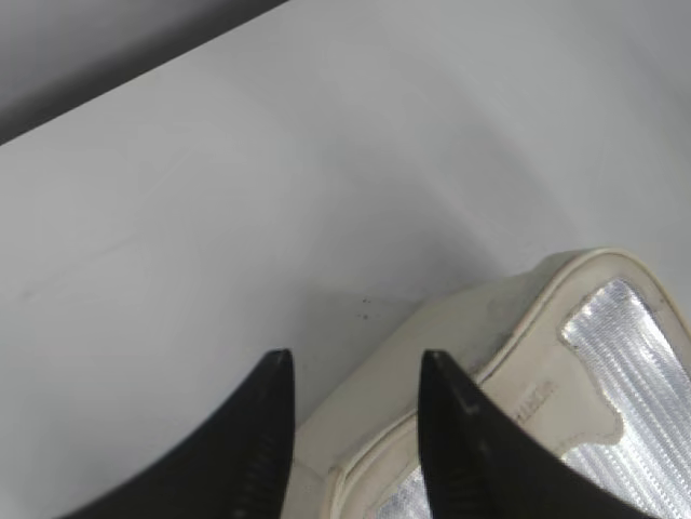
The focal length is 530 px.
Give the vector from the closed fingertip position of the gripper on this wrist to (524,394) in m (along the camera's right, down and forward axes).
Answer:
(0.071, 0.027, 0.101)

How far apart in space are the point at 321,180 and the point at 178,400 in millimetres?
173

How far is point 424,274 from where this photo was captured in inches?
14.92

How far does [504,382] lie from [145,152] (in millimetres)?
266

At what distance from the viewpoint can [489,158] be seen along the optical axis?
1.397 ft

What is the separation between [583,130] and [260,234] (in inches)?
11.68

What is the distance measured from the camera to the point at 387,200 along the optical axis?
390 millimetres

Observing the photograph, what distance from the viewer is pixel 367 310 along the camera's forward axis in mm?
359

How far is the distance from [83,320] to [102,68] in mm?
182

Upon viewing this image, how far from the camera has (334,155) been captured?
39.0 cm

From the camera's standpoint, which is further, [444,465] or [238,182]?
[238,182]

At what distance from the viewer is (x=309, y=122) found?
392mm

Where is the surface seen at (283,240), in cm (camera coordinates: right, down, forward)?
(-4.2, -0.1, 35.9)

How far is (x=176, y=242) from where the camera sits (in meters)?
0.339

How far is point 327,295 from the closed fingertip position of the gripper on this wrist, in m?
0.235

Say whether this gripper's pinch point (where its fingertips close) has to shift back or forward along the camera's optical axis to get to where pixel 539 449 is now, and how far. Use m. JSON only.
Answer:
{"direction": "back", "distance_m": 0.041}

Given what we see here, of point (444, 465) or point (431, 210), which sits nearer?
point (444, 465)

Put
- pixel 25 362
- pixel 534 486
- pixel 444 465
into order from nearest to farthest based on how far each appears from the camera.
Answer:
pixel 534 486
pixel 444 465
pixel 25 362

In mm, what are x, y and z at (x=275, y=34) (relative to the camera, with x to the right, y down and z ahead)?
(-53, -159, 409)

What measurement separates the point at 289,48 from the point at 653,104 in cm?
33.9

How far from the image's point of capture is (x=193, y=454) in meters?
0.077

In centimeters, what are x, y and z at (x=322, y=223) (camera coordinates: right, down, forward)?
(-1.6, -1.3, 37.0)

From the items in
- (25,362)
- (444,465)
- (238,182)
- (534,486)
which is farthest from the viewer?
(238,182)

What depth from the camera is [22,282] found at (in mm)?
308

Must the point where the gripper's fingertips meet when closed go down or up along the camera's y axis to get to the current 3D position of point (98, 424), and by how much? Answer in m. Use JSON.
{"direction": "down", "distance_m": 0.065}

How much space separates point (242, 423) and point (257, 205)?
0.285m

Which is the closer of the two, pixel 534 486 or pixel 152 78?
pixel 534 486
